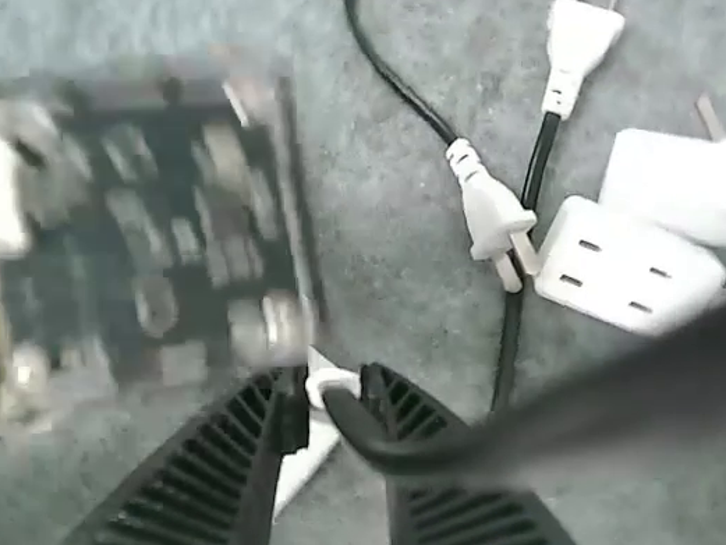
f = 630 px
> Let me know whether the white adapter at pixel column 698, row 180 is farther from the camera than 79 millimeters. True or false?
true
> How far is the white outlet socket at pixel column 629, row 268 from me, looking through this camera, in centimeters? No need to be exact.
Roughly 19 centimeters from the viewpoint.
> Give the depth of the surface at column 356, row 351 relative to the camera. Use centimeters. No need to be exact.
About 21 centimeters from the camera.
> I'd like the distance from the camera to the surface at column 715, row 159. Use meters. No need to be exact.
It's 0.19 meters away.
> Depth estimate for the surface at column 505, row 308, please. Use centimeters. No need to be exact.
I'd say 21 centimeters.
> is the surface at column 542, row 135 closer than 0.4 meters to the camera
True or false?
true
